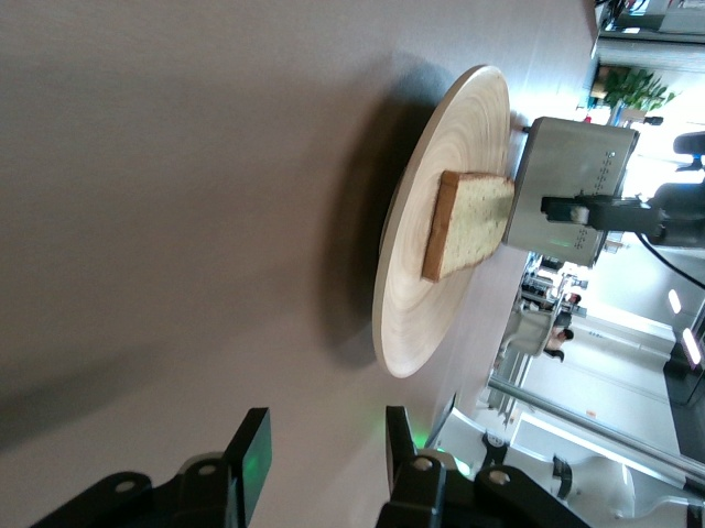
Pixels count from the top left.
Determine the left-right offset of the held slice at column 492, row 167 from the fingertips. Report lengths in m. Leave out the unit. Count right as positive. Can't see any held slice
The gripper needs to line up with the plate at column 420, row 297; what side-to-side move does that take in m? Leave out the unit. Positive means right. +0.081
